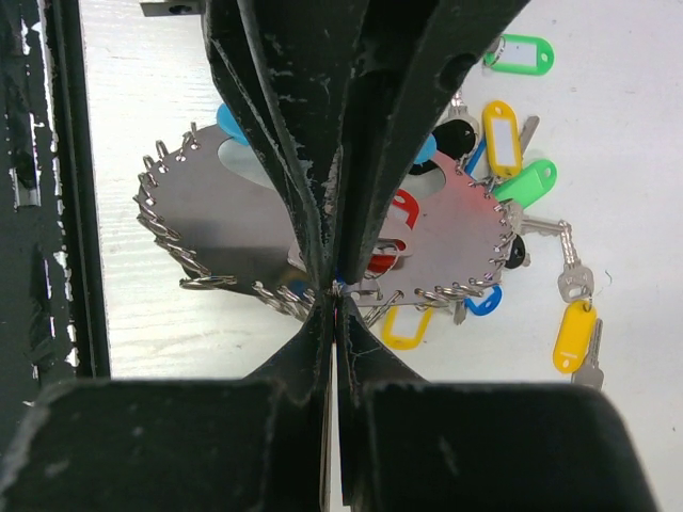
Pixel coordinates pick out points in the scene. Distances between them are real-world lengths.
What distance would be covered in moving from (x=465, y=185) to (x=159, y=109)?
0.515 feet

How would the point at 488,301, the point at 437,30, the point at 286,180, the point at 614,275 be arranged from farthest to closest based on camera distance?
the point at 614,275 → the point at 488,301 → the point at 286,180 → the point at 437,30

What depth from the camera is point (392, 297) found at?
0.16 m

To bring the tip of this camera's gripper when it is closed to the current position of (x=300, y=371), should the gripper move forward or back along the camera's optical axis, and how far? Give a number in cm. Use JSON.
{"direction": "back", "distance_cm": 6.7}

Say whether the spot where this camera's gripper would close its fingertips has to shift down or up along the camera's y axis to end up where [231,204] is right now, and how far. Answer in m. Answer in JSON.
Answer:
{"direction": "up", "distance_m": 0.038}

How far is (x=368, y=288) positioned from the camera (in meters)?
0.16

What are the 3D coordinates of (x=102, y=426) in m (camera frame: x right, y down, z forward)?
(-0.018, 0.013, 0.032)

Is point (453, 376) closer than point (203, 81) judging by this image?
No

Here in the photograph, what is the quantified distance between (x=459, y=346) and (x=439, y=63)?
20.3 cm

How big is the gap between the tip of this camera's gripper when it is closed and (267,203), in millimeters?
53

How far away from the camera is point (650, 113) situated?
0.28 meters

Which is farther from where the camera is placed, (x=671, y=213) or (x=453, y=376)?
(x=671, y=213)

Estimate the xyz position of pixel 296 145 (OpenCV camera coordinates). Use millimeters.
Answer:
(-10, -24, 88)

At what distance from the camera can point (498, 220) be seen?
7.69 inches

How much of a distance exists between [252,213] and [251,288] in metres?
0.03

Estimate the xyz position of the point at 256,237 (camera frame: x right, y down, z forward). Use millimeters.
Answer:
(-33, -8, 162)

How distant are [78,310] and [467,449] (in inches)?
8.79

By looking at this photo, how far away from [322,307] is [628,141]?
26.0 cm

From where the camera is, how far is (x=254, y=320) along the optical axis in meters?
0.22

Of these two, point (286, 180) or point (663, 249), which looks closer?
point (286, 180)

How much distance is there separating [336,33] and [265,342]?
0.604 feet

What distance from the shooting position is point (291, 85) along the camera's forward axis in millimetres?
74

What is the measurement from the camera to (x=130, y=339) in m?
0.21

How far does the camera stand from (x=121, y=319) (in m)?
0.21

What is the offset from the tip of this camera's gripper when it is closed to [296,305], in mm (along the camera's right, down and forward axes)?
(-15, 1, 5)

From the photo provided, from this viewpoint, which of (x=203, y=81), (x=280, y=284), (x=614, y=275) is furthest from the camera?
(x=614, y=275)

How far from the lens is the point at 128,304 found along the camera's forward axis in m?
0.21
